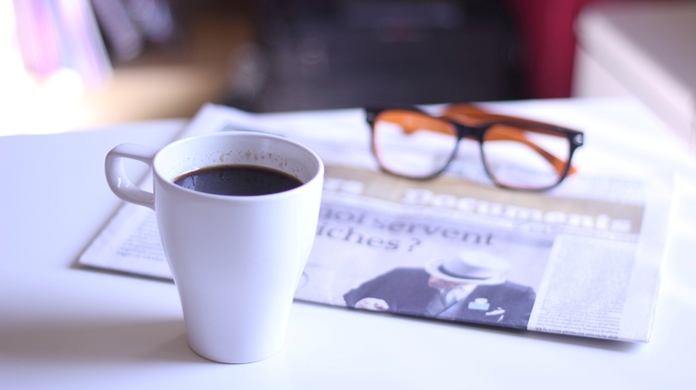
<question>Which sits closer to the camera, the black and orange eyeglass frame or the white ceramic mug, in this frame?</question>
<answer>white ceramic mug</answer>
<question>How far away from the viewer does the newspaper page sit? Use inches. Digits only.</question>
<answer>28.5</answer>
<question>Along the viewing direction, how far away is the eyeglasses? Use inches. Digits only.</question>
<answer>32.9</answer>
<question>Say the depth of the spot at 653,294. Use inches. Digits only.</question>
<answer>26.4</answer>
<question>Of the spot at 175,243 and the spot at 695,97, which has the smaller depth?</question>
<answer>spot at 175,243</answer>
